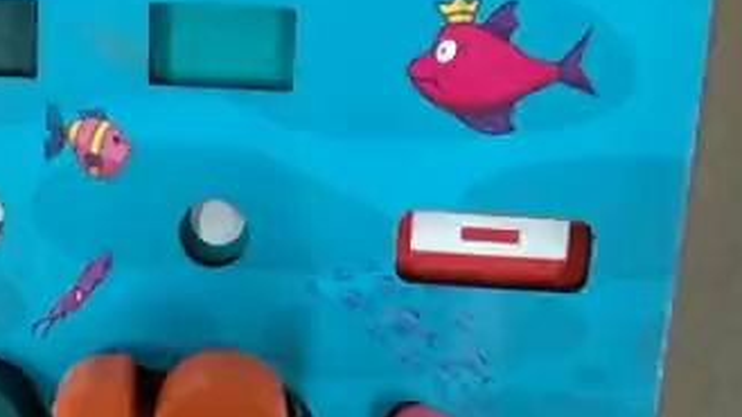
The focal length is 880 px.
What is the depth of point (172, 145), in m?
0.154
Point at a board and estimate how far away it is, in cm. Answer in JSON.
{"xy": [377, 165], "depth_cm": 15.2}
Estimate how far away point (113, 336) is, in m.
0.160
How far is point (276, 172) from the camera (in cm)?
15.3
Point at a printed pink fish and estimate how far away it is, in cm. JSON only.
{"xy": [100, 145], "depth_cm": 15.5}
